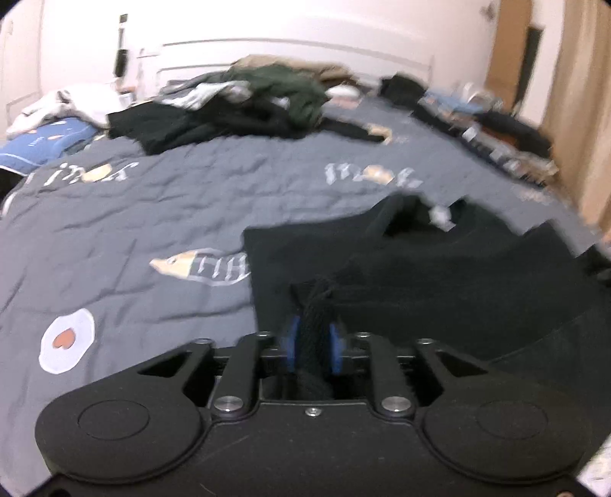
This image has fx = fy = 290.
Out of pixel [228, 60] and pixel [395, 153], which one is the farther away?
Pixel [228, 60] is the more distant one.
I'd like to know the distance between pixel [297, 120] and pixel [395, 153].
25.6 cm
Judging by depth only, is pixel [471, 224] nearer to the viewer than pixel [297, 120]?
Yes.
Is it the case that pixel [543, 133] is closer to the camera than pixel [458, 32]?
Yes.
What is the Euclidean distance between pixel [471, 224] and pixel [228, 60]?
The distance is about 157.1 cm.
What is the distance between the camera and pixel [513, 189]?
That's 62.4 cm.
